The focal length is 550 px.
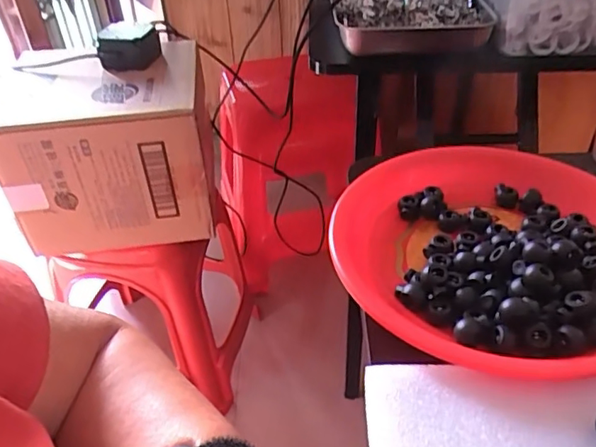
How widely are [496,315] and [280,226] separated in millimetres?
919

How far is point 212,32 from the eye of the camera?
5.015 feet

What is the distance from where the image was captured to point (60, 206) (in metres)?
0.803

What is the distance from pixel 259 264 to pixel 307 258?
150 millimetres

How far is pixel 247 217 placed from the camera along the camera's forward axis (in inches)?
50.64

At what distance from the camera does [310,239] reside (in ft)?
3.986

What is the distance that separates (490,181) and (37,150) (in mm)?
586

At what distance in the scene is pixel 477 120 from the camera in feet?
2.683

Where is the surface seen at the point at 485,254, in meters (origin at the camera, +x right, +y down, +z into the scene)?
(0.127, 0.021, 0.365)

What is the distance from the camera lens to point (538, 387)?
293mm

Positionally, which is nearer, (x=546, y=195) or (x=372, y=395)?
(x=372, y=395)

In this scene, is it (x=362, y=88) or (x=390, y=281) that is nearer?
(x=390, y=281)

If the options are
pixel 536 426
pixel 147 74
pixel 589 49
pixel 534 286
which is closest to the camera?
pixel 536 426

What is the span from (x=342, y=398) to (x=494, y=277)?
87.7 centimetres

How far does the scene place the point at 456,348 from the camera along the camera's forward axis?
1.012ft

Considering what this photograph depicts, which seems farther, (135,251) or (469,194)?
(135,251)

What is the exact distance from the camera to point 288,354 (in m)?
1.248

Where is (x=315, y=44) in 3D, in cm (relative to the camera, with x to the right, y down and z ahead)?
(2.6, -25.9, 80.0)

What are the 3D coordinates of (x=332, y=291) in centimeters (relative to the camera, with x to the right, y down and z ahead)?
(7.7, 15.5, 123.6)

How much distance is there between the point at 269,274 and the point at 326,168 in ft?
1.175

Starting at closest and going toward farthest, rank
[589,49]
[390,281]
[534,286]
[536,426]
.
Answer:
[536,426] → [534,286] → [390,281] → [589,49]

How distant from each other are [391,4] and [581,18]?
22.6cm

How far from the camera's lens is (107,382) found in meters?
0.308
